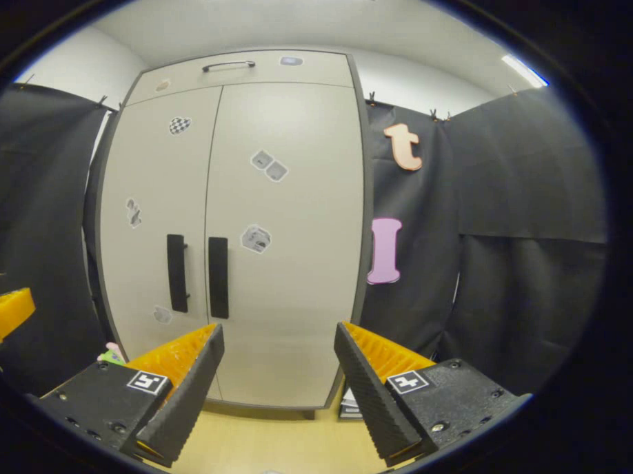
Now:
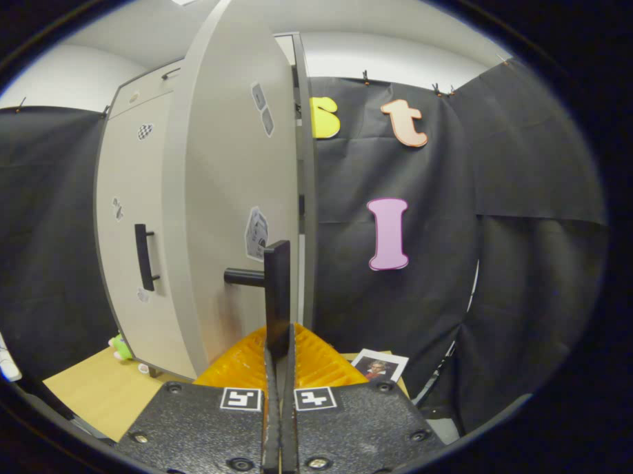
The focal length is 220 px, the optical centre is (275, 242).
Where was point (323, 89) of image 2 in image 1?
hidden
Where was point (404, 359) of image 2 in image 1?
hidden
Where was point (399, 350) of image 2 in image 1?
hidden
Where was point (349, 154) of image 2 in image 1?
hidden
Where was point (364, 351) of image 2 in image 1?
hidden
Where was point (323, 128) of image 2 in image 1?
hidden
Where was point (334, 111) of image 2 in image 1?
hidden
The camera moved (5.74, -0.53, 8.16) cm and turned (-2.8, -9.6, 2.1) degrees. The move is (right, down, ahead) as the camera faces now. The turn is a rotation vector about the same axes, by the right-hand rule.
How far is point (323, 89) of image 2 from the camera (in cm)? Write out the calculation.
Match in image 1: hidden, so can't triangulate
Depth ≈ 34.2 cm
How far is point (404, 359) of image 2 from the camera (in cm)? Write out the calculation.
Match in image 1: hidden, so can't triangulate
Depth ≈ 23.9 cm
